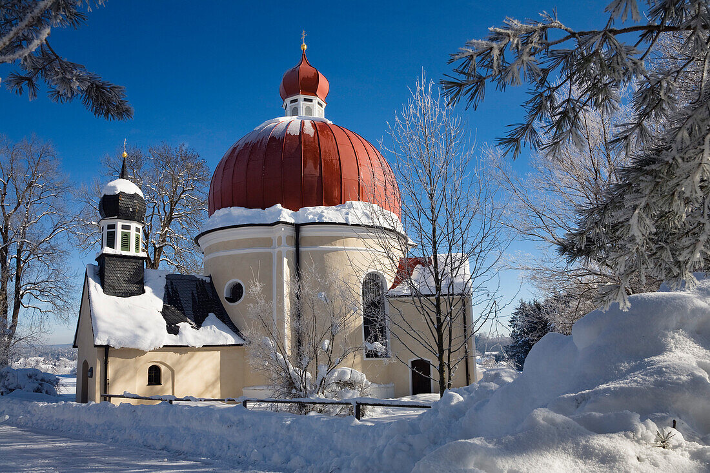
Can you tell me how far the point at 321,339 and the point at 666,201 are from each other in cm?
1174

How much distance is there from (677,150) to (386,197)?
6.79m

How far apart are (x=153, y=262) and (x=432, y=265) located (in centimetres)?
1894

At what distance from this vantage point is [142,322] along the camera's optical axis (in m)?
17.5

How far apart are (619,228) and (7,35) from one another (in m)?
6.87

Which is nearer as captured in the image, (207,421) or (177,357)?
(207,421)

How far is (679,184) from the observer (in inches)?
163

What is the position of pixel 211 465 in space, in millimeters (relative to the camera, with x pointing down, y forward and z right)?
(3472, 7871, -2176)

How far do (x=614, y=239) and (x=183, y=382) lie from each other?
15725 mm

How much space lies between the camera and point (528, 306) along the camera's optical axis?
17.2m

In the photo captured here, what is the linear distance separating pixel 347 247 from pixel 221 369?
6.24 m

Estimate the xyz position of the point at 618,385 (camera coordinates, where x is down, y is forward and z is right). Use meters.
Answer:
(1.44, 5.00, 2.54)

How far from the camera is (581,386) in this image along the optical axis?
17.9 ft

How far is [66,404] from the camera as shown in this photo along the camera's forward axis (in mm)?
13828

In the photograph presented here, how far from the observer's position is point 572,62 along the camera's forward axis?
437 centimetres

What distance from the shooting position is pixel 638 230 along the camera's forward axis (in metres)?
4.36

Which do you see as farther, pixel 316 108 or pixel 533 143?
pixel 316 108

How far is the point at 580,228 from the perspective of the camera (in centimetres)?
535

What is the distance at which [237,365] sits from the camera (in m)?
18.7

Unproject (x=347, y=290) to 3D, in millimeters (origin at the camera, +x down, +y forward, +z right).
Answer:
(1655, 15852, -227)

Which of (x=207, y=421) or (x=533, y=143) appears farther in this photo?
(x=207, y=421)

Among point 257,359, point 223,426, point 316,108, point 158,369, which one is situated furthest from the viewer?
point 316,108

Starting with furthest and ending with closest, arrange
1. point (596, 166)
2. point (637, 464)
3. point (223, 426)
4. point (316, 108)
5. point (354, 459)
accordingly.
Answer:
point (316, 108) → point (596, 166) → point (223, 426) → point (354, 459) → point (637, 464)
